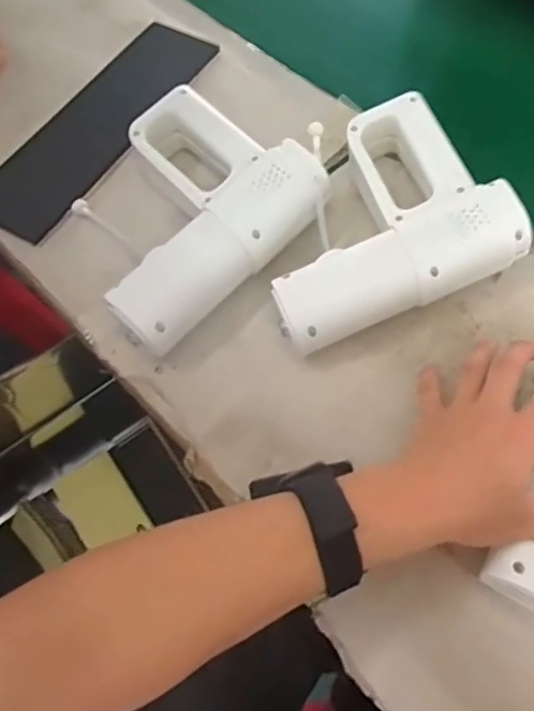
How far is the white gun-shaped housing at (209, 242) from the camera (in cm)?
52.6
